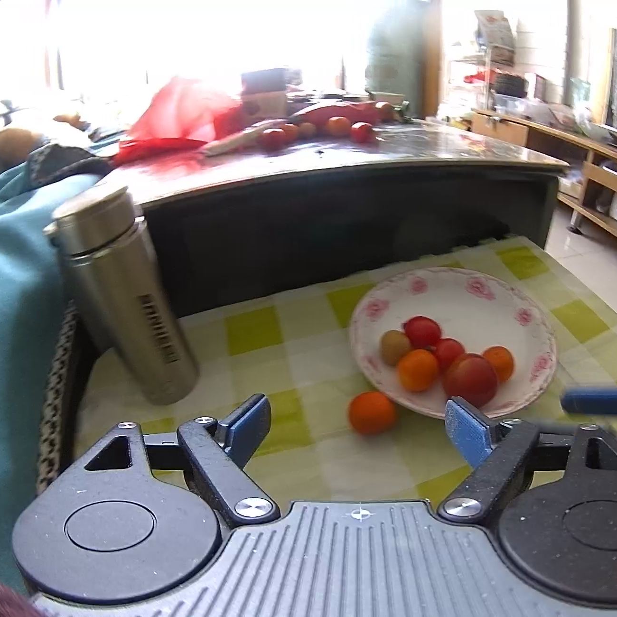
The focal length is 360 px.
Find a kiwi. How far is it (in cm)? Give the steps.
Position in the image: (393, 347)
Opposite edges: (381, 358), (404, 334)
Apparent size = sqrt((404 - 381)^2 + (358 - 334)^2) = 33 px
Real size: about 2.8 cm
Distance = focal length * real size / apparent size = 360 * 2.8 / 33 = 30.5 cm
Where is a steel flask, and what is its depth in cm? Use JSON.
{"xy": [124, 304], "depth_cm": 21.1}
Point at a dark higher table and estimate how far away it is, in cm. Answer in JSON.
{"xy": [361, 162], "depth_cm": 32.4}
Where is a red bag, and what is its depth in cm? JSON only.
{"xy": [181, 114], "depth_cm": 46.5}
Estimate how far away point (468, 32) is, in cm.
153.2
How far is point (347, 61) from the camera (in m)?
2.177
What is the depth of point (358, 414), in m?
0.245
